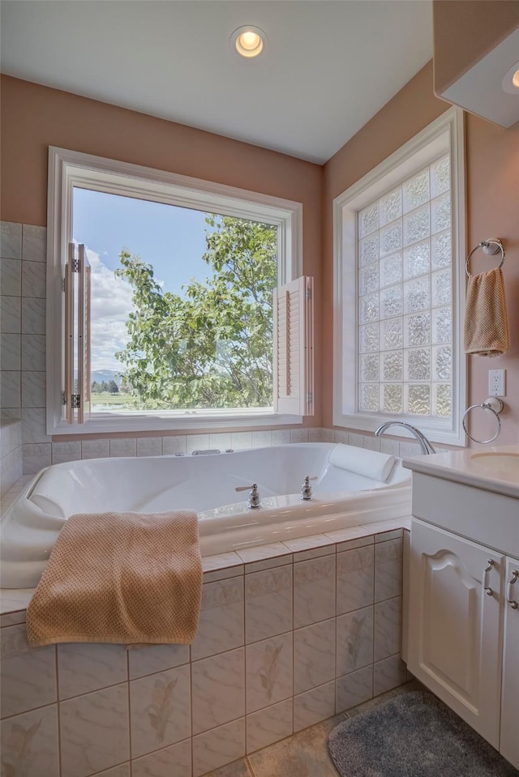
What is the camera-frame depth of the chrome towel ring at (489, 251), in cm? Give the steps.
Edges: (465, 262), (505, 250)
True size parallel to the image plane ≈ 17.4 cm
Size in the image = √((505 − 465)² + (262 − 250)²) = 42 px
Focal length ≈ 360 px
Depth = focal length × true size / size in the image = 360 × 17.4 / 42 = 149.1 cm
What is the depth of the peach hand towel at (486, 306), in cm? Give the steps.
Edges: (487, 271), (486, 356)
True size parallel to the image plane ≈ 33.6 cm
Size in the image = √((487 − 486)² + (356 − 271)²) = 85 px
Depth = focal length × true size / size in the image = 360 × 33.6 / 85 = 142.3 cm
